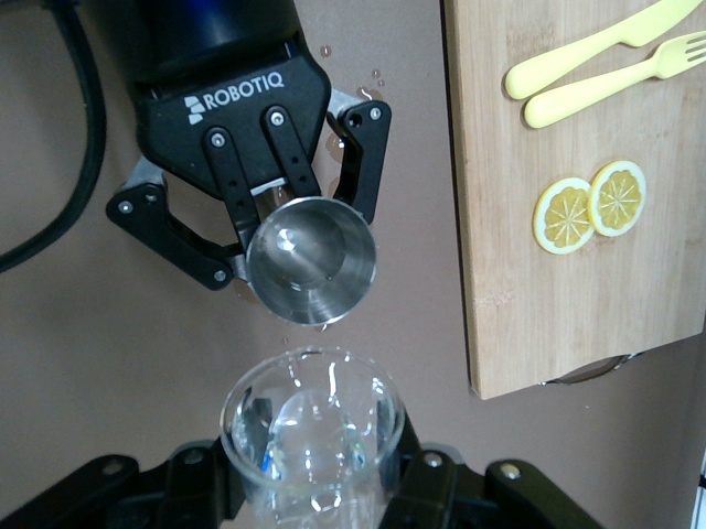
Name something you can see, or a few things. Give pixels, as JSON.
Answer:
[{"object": "clear glass cup", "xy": [312, 432]}]

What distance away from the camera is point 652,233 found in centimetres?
35.3

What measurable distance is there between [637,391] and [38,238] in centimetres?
50.5

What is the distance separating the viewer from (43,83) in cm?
23.9

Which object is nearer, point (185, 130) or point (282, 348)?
point (185, 130)

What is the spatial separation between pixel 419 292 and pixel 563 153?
14.7cm

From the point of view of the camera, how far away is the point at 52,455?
0.30 metres

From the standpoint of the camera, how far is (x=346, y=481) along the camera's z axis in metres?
0.11

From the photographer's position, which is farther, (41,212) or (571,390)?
(571,390)

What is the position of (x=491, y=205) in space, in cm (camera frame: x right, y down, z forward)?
(9.8, -4.4, 30.9)

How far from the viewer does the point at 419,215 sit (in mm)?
317

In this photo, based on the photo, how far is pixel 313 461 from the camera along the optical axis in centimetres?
13.7

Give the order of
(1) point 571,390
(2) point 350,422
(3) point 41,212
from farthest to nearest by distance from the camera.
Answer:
(1) point 571,390 → (3) point 41,212 → (2) point 350,422

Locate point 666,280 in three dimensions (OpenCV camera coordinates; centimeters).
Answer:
(27.4, 1.2, 37.3)

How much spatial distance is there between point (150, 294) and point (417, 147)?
210 millimetres

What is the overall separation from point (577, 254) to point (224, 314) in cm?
27.7

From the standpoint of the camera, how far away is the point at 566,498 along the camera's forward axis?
0.10m

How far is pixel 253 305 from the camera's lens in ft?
1.00
